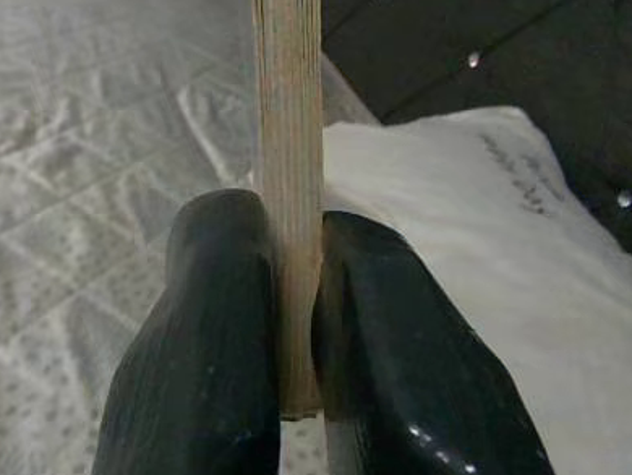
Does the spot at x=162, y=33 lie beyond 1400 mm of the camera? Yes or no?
no

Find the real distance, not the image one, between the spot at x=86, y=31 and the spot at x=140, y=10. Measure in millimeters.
149 mm

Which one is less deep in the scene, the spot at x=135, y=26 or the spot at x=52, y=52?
the spot at x=52, y=52

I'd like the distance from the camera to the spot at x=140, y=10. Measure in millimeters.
1055 mm

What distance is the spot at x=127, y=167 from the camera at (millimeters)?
718 mm

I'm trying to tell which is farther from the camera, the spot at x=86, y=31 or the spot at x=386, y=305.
the spot at x=86, y=31

